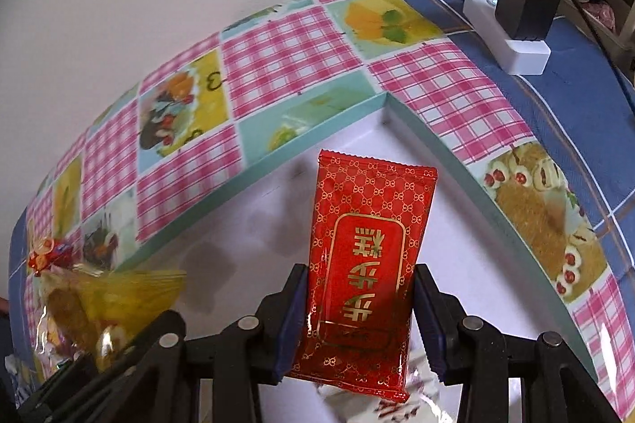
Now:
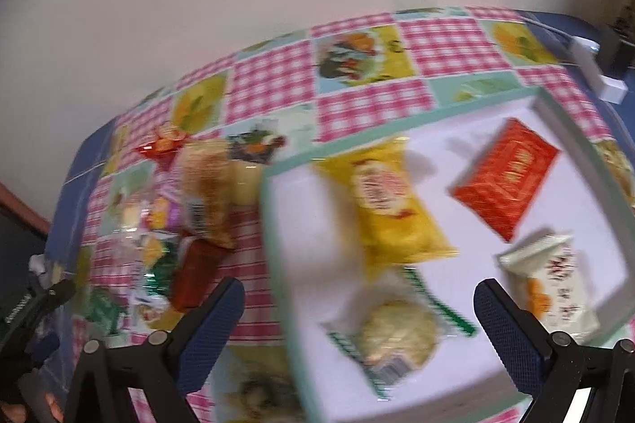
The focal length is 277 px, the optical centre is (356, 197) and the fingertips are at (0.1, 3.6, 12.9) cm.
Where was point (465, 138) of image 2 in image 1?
[276, 208]
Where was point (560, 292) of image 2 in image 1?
out of view
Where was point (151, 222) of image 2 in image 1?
[51, 340]
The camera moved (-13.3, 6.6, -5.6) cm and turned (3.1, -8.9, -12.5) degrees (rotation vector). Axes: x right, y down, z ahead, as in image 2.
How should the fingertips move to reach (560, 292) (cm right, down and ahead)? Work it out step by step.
Match in image 1: out of view, so can't triangulate
Estimated depth ~ 14.9 cm
Right of the camera ~ 14.5 cm
Down from the camera ~ 6.7 cm
From the fingertips = (right, down, depth) - fingertips = (14.5, 6.7, 14.9) - (0.1, 3.6, 12.9) = (14.4, 3.1, 2.0) cm
If I closed now, would that point be between the fingertips? no
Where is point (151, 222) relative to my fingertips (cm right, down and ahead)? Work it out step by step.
Match in image 1: (51, 340)
Lens distortion: too large to triangulate
Estimated depth ~ 22.1 cm
Right of the camera ~ -20.7 cm
Down from the camera ~ 2.5 cm
From the fingertips = (right, down, depth) - fingertips = (-20.7, 2.5, 22.1) - (0.1, 3.6, 12.9) = (-20.8, -1.1, 9.2) cm
If I closed now, would that point be between the fingertips? no
